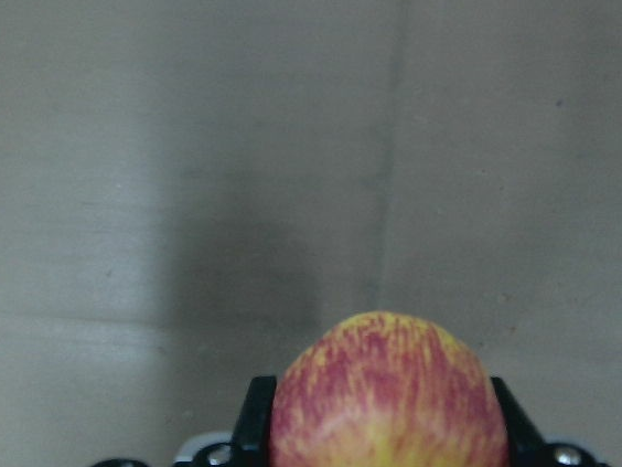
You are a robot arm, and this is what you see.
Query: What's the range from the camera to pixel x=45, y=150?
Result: 0.211 m
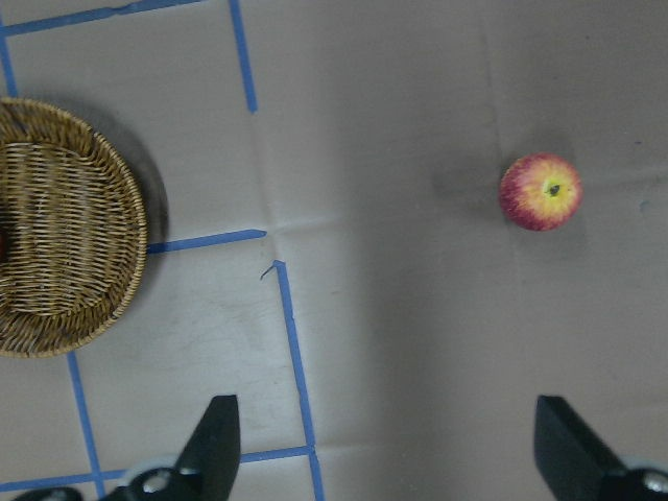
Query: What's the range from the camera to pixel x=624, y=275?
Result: 0.488 m
